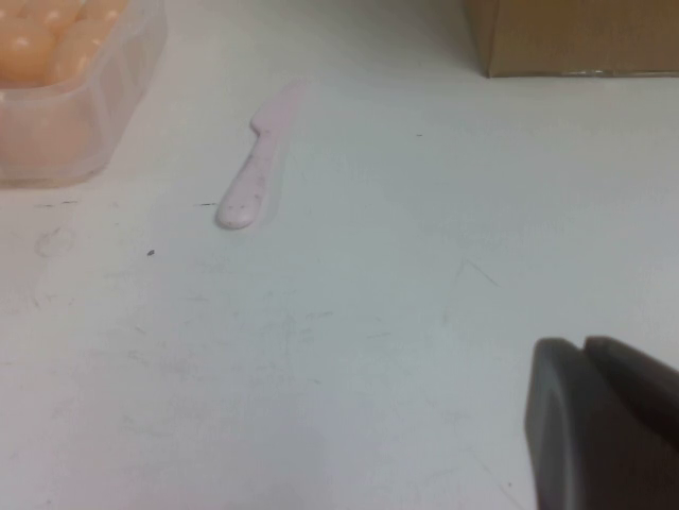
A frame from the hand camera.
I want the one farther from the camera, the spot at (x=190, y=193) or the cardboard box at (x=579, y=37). the cardboard box at (x=579, y=37)
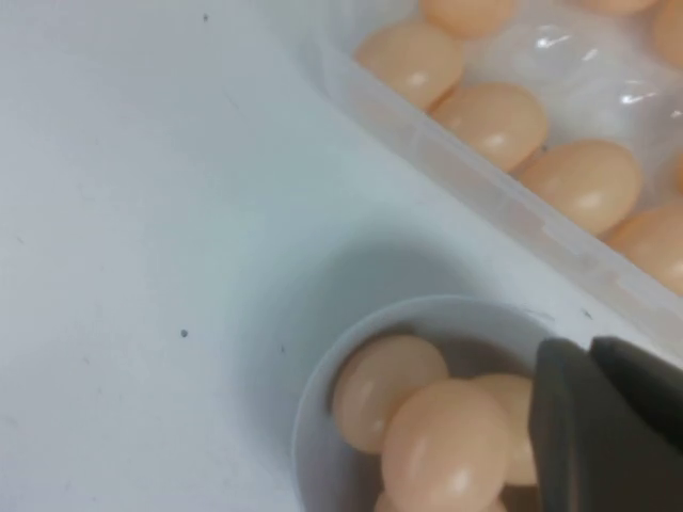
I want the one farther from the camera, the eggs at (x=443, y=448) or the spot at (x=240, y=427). the spot at (x=240, y=427)
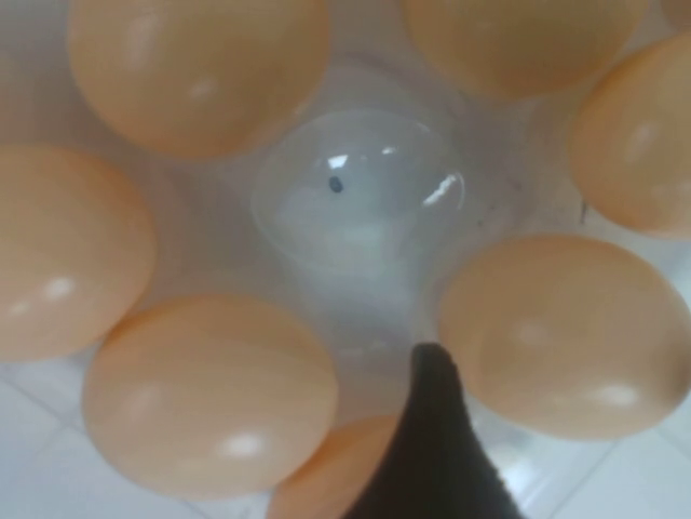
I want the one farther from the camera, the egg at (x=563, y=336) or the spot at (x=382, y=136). the spot at (x=382, y=136)
